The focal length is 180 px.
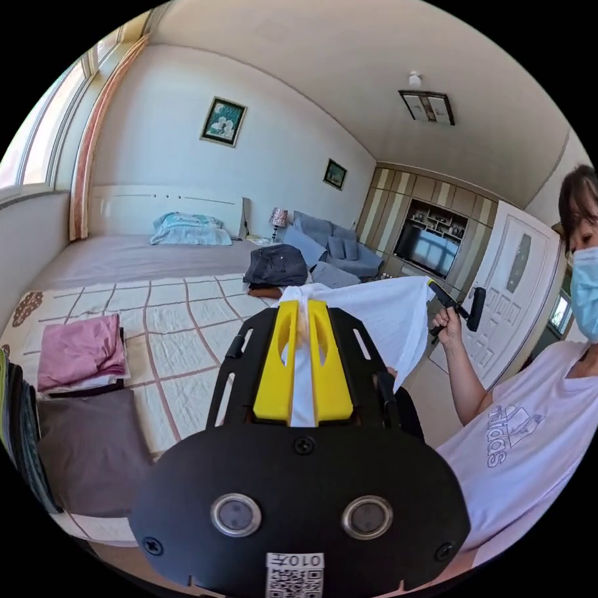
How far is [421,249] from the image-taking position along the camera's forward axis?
3327 mm

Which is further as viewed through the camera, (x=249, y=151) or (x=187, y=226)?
(x=249, y=151)

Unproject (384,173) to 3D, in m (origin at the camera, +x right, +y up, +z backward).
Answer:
(1.980, 2.886, -3.418)

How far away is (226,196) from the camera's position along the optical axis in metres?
1.995

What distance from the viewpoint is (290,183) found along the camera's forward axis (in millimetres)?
2504

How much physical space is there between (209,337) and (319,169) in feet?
10.531

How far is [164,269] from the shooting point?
943mm

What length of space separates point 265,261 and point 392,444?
98.1cm

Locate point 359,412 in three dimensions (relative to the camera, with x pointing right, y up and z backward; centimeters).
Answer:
(2.3, -4.2, -5.9)

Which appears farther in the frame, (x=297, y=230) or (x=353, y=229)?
(x=353, y=229)

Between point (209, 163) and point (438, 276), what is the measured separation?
4223 mm

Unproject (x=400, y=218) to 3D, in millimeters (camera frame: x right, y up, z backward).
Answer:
(2187, 1738, -3416)

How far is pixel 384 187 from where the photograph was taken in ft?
11.490

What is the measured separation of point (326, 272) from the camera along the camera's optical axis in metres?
1.113

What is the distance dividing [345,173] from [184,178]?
2.887 m

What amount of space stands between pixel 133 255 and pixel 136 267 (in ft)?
0.844

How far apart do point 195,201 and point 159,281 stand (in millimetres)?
1488

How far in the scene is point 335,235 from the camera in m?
3.350

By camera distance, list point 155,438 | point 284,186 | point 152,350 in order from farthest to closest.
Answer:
point 284,186, point 152,350, point 155,438

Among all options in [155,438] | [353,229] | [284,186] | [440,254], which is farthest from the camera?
[353,229]

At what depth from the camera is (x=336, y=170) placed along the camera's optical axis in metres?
2.906

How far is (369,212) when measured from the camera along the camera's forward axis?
3.858 m
